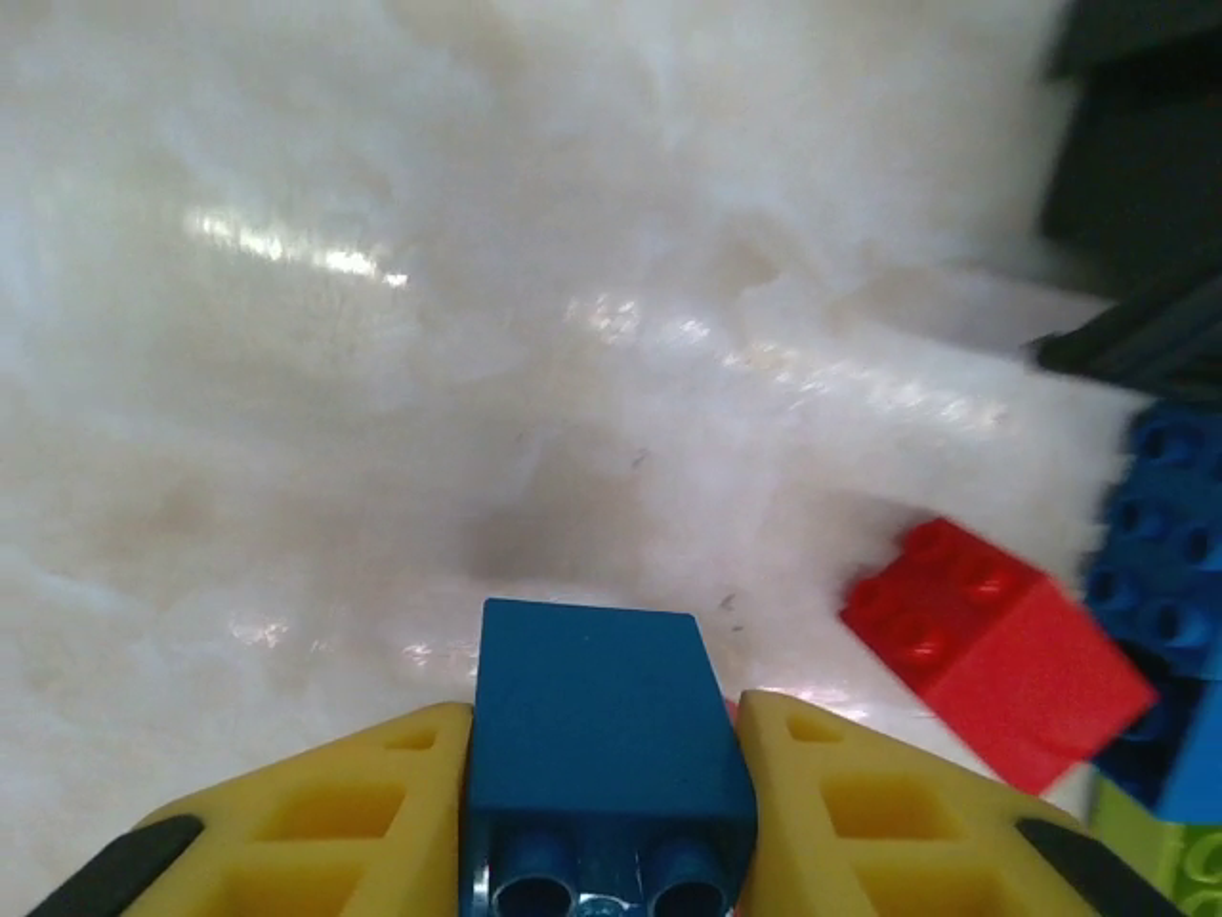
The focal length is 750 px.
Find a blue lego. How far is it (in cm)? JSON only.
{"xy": [602, 774], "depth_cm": 7.7}
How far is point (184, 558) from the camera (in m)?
0.135
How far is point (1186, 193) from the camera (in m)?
0.115
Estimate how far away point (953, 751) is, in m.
0.176
